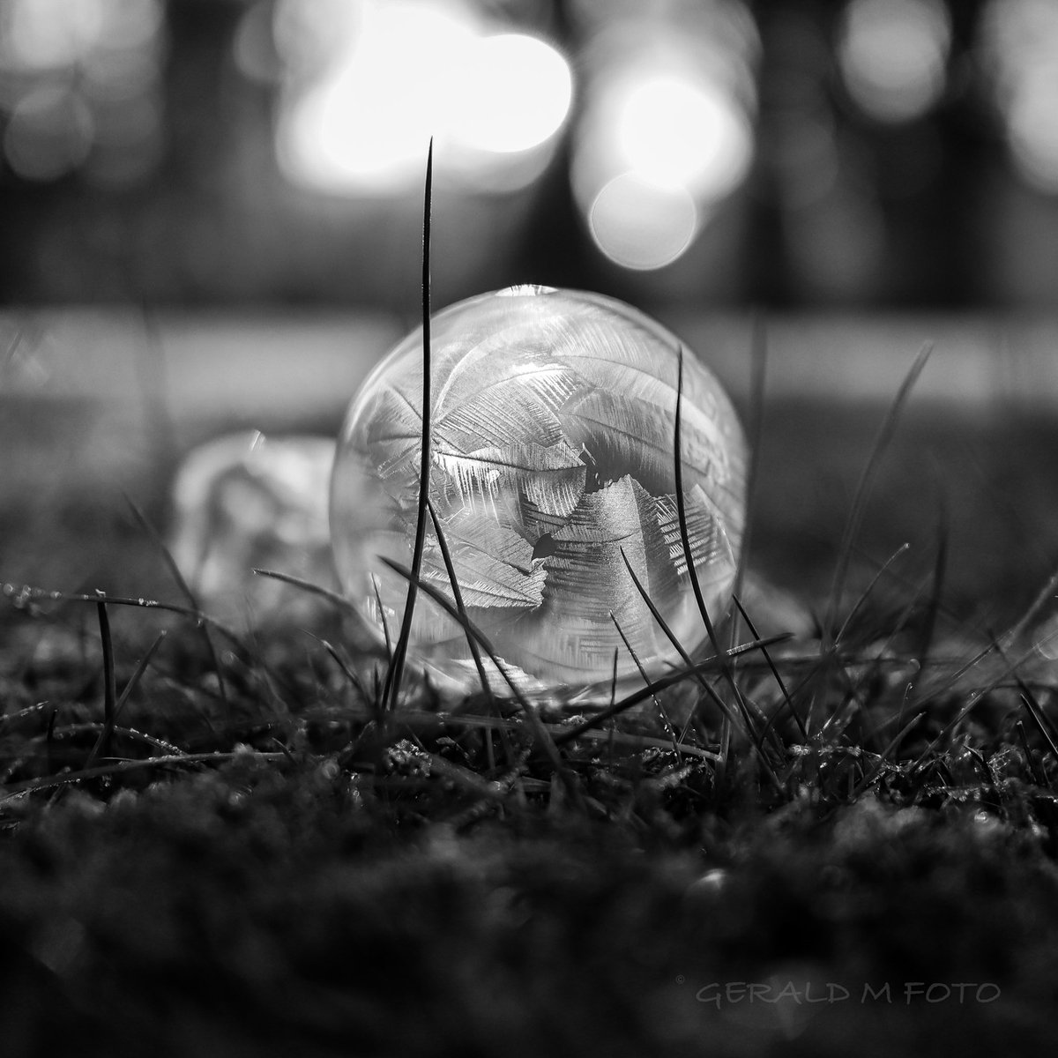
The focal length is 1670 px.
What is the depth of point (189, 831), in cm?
17.6
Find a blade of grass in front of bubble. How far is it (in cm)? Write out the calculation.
Position in the image: (425, 475)
Edge pixels: (391, 708), (429, 141)
Size in the image = sqrt((429 - 391)**2 + (708 - 141)**2) = 568 px
Real size ~ 6.8 cm
Distance from the camera = focal length * real size / size in the image = 1670 * 6.8 / 568 = 20.0 cm
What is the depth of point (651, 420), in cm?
21.3
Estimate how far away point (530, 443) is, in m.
0.208
